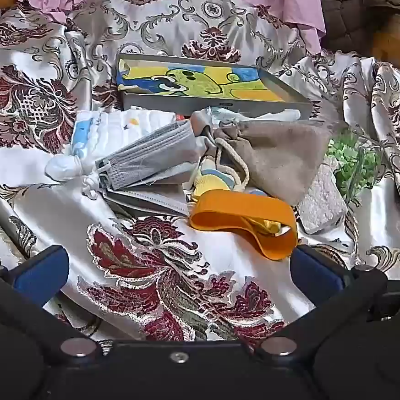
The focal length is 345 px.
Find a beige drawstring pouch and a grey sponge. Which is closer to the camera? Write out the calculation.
Beige drawstring pouch: at (272, 155), depth ≈ 40.6 cm
Grey sponge: at (322, 200), depth ≈ 35.9 cm
Compare the depths: 35.9 < 40.6
Answer: grey sponge
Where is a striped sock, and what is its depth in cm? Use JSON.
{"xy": [206, 177], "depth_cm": 37.2}
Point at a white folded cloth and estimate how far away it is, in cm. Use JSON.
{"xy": [116, 127], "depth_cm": 36.2}
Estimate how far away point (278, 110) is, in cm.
59.5
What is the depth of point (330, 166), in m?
0.384
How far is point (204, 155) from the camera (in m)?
0.422
